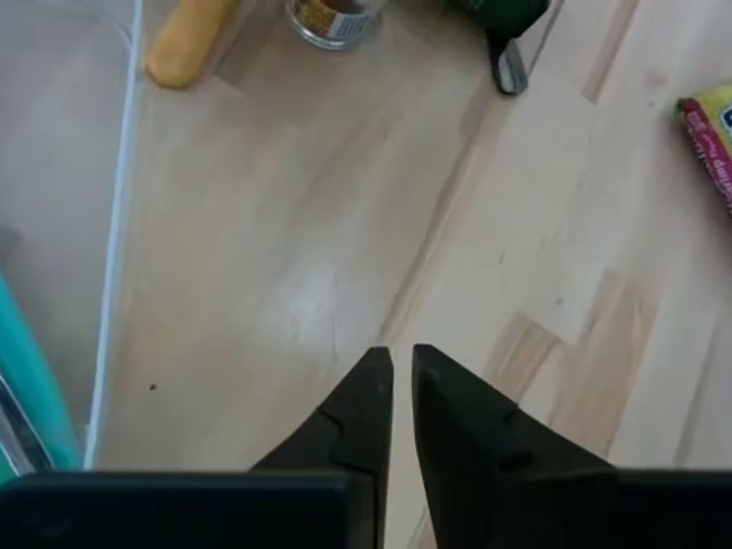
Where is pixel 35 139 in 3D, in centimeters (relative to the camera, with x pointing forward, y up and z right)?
(18.1, 5.1, -12.4)

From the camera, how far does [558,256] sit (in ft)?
0.851

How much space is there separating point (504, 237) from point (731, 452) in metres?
0.193

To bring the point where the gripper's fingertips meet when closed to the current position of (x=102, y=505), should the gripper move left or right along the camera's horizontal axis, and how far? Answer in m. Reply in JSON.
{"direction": "left", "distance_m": 0.027}

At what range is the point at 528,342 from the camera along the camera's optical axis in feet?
0.814

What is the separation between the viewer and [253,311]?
203 mm

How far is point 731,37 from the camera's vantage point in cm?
32.5

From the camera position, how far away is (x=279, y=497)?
0.114 feet

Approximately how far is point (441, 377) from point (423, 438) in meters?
0.014

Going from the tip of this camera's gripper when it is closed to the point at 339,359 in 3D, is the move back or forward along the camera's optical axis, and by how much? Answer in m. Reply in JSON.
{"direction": "forward", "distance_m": 0.104}

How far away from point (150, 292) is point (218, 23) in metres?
0.115

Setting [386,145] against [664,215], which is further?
[664,215]

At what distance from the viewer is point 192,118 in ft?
0.664

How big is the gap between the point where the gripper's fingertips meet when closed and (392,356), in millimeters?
114

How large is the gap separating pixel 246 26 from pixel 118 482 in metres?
0.220

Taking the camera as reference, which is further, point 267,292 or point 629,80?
point 629,80

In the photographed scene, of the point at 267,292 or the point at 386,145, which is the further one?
the point at 386,145

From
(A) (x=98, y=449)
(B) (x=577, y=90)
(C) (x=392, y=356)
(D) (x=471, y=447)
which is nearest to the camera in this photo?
(D) (x=471, y=447)

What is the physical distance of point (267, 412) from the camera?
0.201 m

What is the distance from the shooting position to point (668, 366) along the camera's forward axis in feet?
0.913

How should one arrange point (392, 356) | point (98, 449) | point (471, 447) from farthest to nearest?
point (392, 356) > point (98, 449) > point (471, 447)

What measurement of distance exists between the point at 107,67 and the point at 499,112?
7.16 inches

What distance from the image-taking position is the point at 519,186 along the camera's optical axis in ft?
0.837

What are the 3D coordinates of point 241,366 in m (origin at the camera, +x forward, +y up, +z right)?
(0.200, -0.038, -0.051)

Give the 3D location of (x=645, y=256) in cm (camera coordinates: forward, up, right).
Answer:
(28.0, 1.0, 15.8)

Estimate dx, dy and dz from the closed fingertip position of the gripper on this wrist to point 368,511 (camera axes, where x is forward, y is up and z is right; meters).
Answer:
(-0.059, -0.004, -0.008)

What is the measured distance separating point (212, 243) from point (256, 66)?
80 millimetres
